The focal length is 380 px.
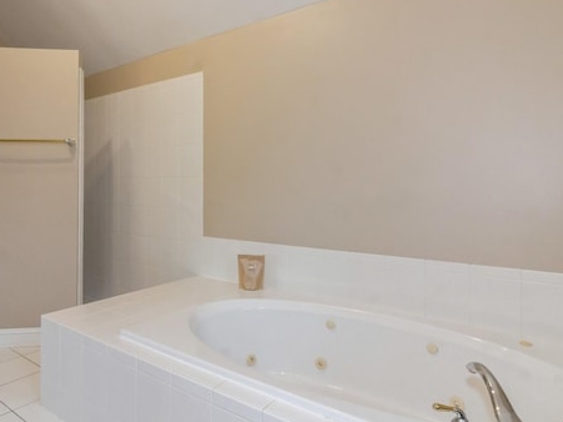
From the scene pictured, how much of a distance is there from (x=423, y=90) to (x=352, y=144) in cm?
39

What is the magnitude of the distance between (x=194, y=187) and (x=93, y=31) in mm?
1475

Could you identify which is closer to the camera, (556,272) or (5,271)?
(556,272)

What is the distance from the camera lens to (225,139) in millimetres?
2340

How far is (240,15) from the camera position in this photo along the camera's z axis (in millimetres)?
2190

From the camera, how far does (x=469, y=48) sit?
165cm

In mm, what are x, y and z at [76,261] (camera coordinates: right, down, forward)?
(-1348, 331, 2393)

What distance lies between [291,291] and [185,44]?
1.76 metres

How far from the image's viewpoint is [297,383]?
1.85 metres

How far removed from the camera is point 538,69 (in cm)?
153

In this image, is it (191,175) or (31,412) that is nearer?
(31,412)

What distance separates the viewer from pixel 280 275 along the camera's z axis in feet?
7.16

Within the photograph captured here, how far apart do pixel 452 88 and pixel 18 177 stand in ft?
8.11

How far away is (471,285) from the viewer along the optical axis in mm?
1694

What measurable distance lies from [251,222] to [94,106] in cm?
187

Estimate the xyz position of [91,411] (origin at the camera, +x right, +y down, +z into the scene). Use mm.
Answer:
(-754, 792, 1478)

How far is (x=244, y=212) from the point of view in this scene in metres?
2.30

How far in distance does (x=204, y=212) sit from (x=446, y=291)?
1.45m

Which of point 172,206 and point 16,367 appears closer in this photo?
point 16,367

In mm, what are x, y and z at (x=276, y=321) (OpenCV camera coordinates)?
(-32, 545, 1921)

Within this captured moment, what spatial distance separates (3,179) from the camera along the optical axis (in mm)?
2202

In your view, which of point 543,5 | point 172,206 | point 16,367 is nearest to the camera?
point 543,5

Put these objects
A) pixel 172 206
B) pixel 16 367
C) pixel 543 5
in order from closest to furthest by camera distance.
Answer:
pixel 543 5 → pixel 16 367 → pixel 172 206
